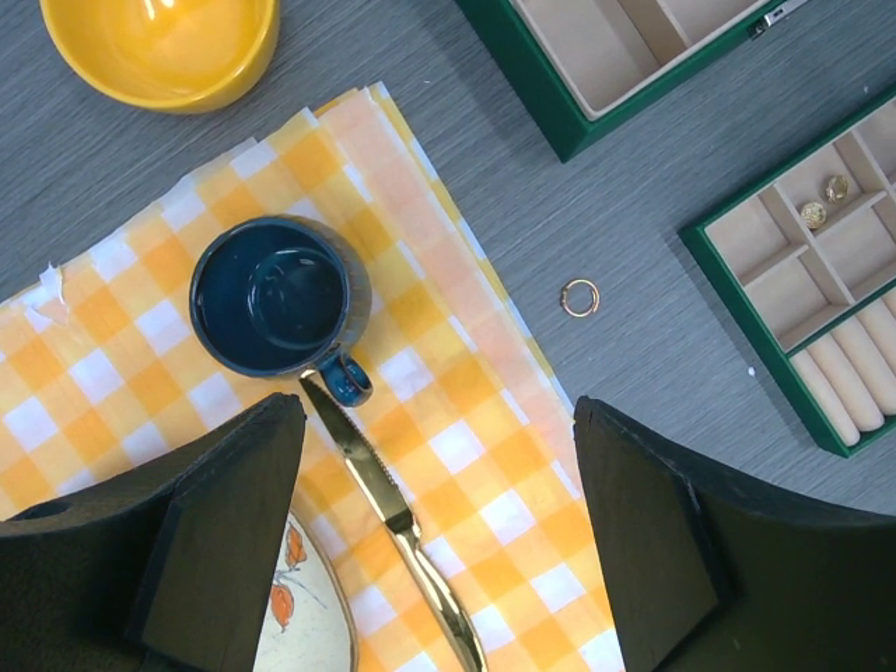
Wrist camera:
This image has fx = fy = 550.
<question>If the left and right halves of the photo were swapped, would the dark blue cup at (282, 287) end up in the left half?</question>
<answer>no</answer>
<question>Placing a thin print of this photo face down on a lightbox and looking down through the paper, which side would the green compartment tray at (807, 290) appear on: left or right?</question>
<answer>left</answer>
